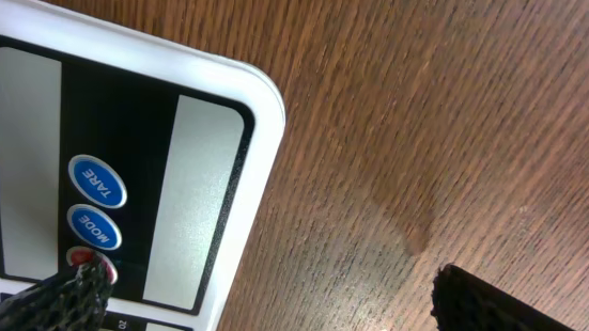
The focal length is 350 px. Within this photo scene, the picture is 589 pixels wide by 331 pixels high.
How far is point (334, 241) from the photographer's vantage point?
107 mm

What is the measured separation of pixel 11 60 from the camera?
67 millimetres

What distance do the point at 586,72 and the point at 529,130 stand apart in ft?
0.055

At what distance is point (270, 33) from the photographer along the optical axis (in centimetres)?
8.2

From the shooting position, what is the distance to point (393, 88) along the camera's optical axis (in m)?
0.086

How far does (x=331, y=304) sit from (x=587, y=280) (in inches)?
3.02

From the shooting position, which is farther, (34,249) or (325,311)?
(325,311)

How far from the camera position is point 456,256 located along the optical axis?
0.107 m

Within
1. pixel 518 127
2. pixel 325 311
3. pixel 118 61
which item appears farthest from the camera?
pixel 325 311

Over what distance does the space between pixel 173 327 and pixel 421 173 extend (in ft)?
0.284

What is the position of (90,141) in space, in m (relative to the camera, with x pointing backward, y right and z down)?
(-0.076, -0.046, -0.005)

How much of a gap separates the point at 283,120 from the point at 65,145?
50 millimetres

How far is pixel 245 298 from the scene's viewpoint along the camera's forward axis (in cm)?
12.0

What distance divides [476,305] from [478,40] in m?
0.061

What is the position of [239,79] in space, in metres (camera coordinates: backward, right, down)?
(-0.073, -0.012, -0.018)

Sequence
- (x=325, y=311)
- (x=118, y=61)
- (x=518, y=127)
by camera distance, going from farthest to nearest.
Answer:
(x=325, y=311)
(x=518, y=127)
(x=118, y=61)

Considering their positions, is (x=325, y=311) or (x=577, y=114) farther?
(x=325, y=311)

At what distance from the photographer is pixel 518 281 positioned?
0.109m

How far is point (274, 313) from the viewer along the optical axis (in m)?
0.122

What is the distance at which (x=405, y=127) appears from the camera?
90mm

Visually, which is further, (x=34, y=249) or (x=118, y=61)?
(x=34, y=249)

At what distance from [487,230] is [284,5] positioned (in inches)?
3.28

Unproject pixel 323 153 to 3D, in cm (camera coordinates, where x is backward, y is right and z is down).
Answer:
(-9.5, 0.8, -0.3)
